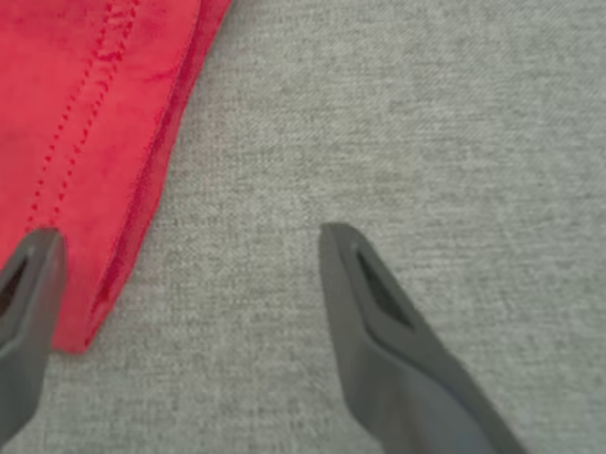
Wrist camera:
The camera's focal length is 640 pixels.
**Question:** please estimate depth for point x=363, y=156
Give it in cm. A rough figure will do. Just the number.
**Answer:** 13

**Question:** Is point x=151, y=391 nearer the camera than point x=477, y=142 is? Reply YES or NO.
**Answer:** YES

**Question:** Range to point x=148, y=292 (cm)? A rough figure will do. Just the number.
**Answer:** 12

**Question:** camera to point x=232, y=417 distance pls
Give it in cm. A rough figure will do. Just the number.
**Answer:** 11

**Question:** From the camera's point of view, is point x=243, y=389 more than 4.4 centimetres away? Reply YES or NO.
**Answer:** YES

